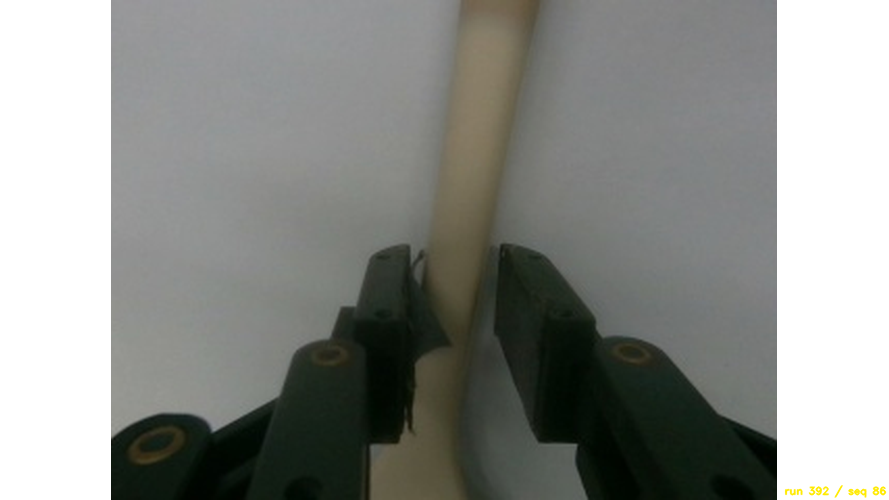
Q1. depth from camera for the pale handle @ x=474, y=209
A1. 9.9 cm

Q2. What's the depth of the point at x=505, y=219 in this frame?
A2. 10.7 cm

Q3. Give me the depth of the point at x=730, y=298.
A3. 12.4 cm

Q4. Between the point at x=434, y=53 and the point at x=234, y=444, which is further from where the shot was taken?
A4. The point at x=434, y=53

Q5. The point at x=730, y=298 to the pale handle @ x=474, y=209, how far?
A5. 7.7 cm

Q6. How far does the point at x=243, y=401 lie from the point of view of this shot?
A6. 13.3 cm

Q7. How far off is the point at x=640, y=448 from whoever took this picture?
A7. 5.6 cm

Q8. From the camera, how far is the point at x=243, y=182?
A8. 12.5 cm

